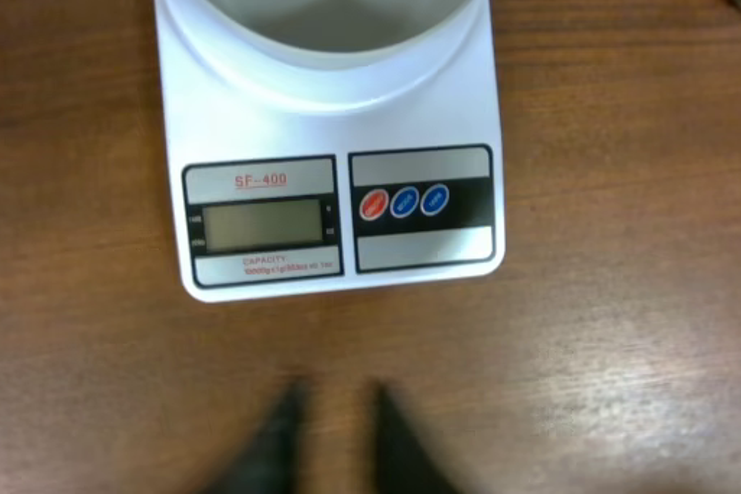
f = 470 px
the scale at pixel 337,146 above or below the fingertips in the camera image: above
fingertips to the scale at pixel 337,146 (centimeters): 13.8
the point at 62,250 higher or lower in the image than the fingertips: higher
